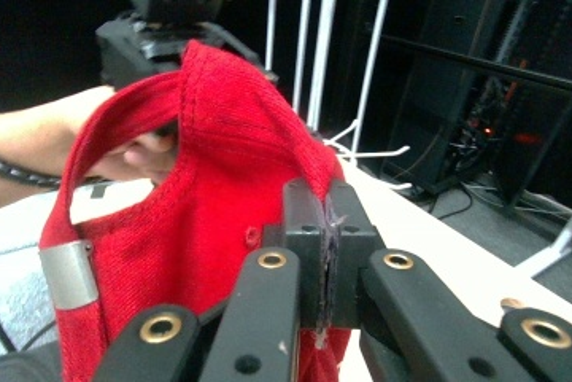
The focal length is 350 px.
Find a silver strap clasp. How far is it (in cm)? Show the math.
Position in the image: (67, 276)
Edges: (63, 246), (78, 307)
Size in pixels = √((78 - 63)² + (307 - 246)²) = 63 px
Physical size ≈ 2.0 cm
Distance from the camera = focal length × physical size / size in pixels = 350 × 2.0 / 63 = 11.1 cm
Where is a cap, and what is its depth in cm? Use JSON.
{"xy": [207, 183], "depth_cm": 13.7}
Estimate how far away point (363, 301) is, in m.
0.079
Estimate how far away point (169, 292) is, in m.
0.133
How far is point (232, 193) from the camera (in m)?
0.139
